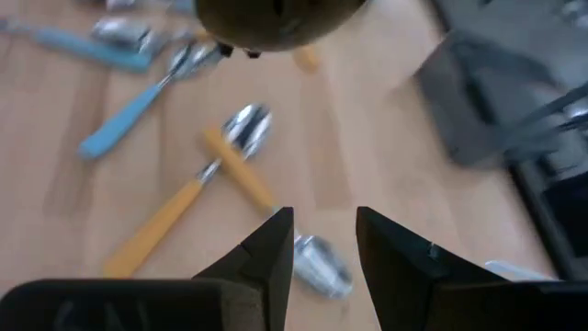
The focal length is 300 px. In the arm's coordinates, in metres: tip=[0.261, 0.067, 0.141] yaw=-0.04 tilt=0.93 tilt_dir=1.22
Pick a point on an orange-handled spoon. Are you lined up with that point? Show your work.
Orange-handled spoon: pixel (197, 188)
Where the gripper would land, going straight down: (237, 277)
Error right in the image ≈ -0.042 m
Error up in the image ≈ 0.067 m
Image right, in the arm's axes = (cos(yaw), sin(yaw)) = (cos(-0.04), sin(-0.04)) = (0.999, -0.040)
Image up, in the arm's axes = (-sin(yaw), cos(yaw)) = (0.040, 0.999)
Move = error right · image right + error up · image up = -0.042 · (0.999, -0.040) + 0.067 · (0.040, 0.999) = (-0.039, 0.069) m
Goal = tip + move = (0.261, 0.067) + (-0.039, 0.069) = (0.222, 0.136) m
Distance to move = √((-0.039)² + 0.069²) = 0.079 m
Lined up (within 0.02 m)? 0.079 ≥ 0.02, so no
